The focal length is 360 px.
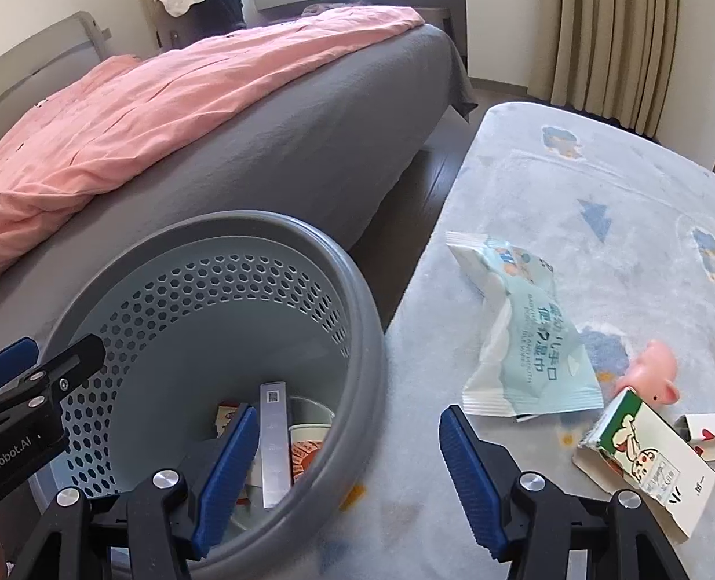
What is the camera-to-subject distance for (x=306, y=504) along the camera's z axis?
0.402 feet

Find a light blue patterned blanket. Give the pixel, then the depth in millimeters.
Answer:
[610, 212], 250 millimeters

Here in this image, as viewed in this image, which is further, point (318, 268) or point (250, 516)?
point (250, 516)

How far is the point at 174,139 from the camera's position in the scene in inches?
12.78

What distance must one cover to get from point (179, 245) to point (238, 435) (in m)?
0.228

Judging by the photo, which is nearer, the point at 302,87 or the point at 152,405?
the point at 152,405

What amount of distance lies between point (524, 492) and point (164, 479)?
85 millimetres

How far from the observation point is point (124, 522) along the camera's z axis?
0.056m

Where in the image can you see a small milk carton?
[645, 461]

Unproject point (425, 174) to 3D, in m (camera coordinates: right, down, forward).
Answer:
(0.222, -0.384, 1.121)

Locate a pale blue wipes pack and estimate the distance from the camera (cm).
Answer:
(523,344), 15.3 cm

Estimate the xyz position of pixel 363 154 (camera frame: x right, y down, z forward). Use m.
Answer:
(0.010, -0.229, 0.570)

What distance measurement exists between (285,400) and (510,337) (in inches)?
11.77

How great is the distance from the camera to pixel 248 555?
0.108 metres

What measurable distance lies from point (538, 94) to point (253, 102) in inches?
65.06

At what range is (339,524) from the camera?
132 millimetres

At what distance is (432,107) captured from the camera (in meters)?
0.827

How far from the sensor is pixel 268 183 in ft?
1.302

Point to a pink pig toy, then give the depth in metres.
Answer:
[653,371], 0.127 metres

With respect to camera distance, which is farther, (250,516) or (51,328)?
(250,516)

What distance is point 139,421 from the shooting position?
11.11 inches
